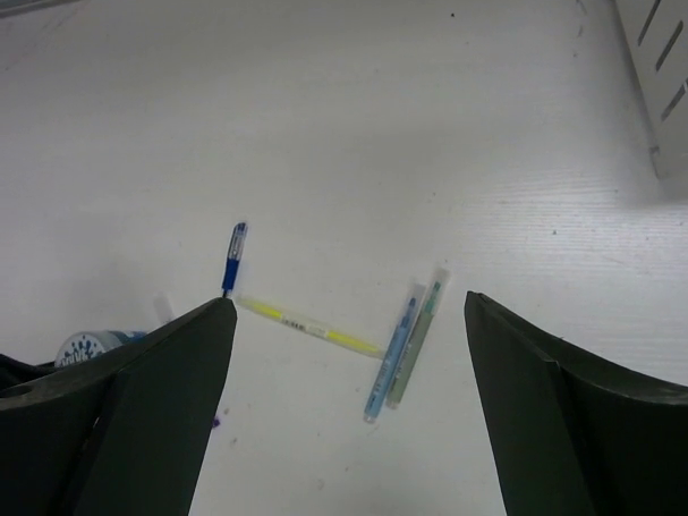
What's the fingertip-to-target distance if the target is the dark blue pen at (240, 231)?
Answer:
0.310 meters
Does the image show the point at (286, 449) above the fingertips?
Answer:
no
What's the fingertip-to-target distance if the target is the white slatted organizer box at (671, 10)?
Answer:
0.281 meters
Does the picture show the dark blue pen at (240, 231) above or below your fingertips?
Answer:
above
